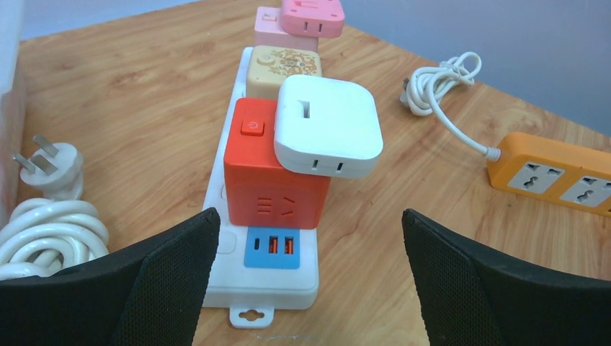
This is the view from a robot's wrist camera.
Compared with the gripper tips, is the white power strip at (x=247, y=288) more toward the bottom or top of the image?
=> Bottom
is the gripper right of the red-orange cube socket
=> Yes
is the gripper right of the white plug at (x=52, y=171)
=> Yes
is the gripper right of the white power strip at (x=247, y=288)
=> Yes
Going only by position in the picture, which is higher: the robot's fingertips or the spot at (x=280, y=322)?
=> The robot's fingertips
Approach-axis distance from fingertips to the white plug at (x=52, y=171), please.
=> Approx. 4.5 cm
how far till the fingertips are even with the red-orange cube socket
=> Approx. 2.4 cm
